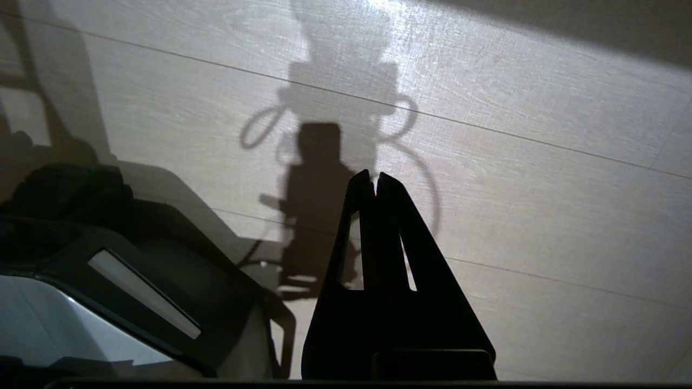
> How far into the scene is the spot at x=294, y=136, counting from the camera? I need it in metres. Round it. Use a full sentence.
Seen from the camera, the spot at x=294, y=136 lies at a depth of 0.45 metres.
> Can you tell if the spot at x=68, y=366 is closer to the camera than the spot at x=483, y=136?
yes
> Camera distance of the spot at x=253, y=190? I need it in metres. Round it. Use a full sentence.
Measured from the camera, the spot at x=253, y=190 is 0.48 metres away.
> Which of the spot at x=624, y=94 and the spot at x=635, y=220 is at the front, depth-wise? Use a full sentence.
The nearer to the camera, of the spot at x=624, y=94 and the spot at x=635, y=220, is the spot at x=624, y=94.
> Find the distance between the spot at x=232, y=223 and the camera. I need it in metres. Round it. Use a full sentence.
The scene depth at the spot at x=232, y=223 is 0.50 metres.
